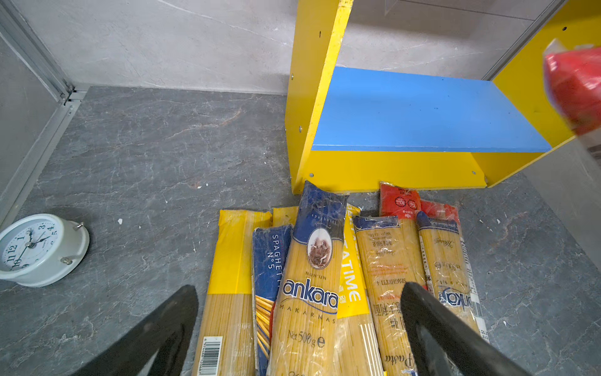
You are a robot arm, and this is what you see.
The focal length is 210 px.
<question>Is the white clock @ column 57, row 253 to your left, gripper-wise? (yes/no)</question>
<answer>Yes</answer>
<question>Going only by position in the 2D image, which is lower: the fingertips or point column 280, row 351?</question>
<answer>Point column 280, row 351</answer>
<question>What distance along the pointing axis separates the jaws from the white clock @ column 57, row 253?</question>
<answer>Roughly 15.1 centimeters</answer>
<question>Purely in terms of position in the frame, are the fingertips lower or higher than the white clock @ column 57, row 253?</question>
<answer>Lower</answer>
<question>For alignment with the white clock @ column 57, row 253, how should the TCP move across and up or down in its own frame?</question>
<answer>32.2 centimeters left; 12.3 centimeters down</answer>
